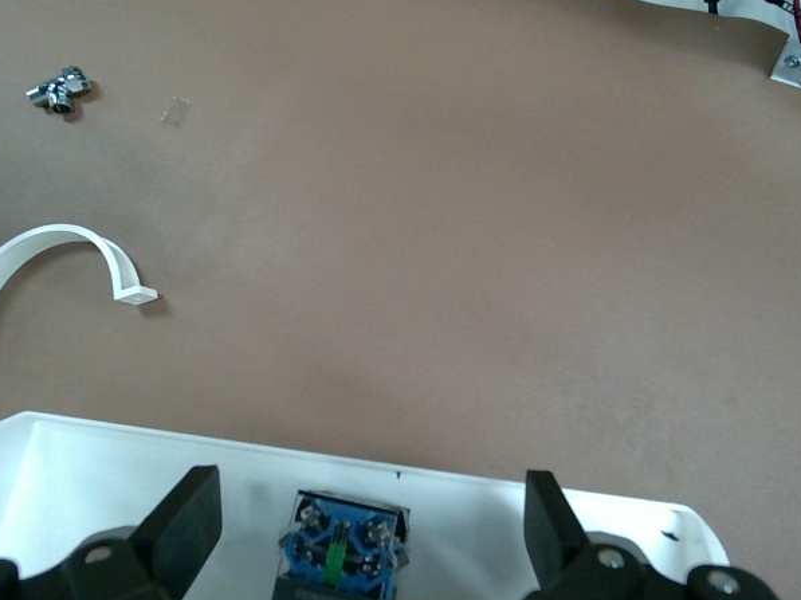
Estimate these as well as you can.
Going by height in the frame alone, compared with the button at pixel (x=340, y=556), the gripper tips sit higher.
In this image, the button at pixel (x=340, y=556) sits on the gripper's left.
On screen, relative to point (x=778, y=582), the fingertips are higher.
